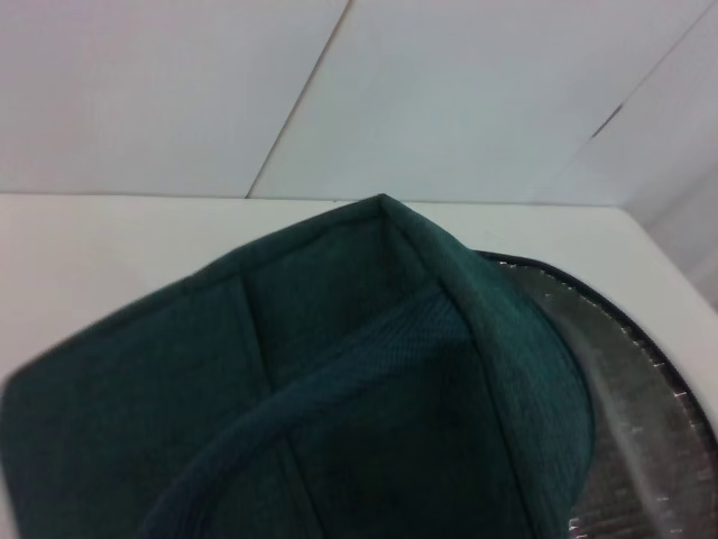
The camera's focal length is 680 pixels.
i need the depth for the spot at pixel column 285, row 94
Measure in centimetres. around 47.7 cm
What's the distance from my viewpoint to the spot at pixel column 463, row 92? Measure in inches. around 22.3 in
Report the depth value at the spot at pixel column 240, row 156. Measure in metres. around 0.508 m
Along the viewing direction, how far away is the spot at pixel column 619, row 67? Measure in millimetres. around 644 mm
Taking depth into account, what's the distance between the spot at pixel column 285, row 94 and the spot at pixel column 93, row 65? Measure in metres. around 0.132 m
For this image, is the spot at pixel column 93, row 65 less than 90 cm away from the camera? yes
